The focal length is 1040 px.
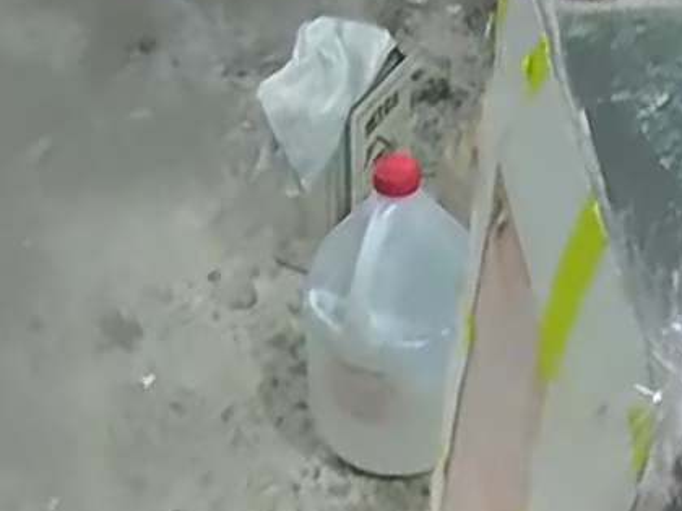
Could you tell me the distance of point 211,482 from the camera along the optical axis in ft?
3.30

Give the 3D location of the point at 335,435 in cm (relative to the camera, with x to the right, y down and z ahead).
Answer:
(-0.6, 17.3, 100.9)

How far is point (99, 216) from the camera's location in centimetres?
133.8

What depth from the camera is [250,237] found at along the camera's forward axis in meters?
1.29

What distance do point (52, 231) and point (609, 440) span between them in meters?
1.14

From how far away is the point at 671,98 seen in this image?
0.35 metres

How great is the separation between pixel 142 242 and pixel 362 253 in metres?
0.49

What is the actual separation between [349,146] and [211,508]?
39.5 centimetres

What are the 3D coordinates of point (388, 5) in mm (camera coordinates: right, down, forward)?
(77, -402, 1667)

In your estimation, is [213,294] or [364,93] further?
[213,294]

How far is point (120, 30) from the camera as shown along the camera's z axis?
5.317ft

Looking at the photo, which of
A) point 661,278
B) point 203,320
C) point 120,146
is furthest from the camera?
point 120,146

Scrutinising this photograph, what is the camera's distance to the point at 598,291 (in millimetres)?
271

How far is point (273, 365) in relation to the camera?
3.684ft

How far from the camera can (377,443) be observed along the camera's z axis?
97.9cm

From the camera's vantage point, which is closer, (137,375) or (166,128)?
(137,375)

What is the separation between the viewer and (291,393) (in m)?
1.11

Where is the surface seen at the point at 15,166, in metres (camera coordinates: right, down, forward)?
(-0.433, -0.119, 1.390)

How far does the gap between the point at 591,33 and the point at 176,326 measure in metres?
0.87

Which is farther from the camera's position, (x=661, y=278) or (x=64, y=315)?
(x=64, y=315)

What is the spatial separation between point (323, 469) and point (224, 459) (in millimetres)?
97

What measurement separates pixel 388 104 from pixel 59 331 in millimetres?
436

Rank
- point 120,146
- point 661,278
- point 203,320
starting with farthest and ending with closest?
1. point 120,146
2. point 203,320
3. point 661,278
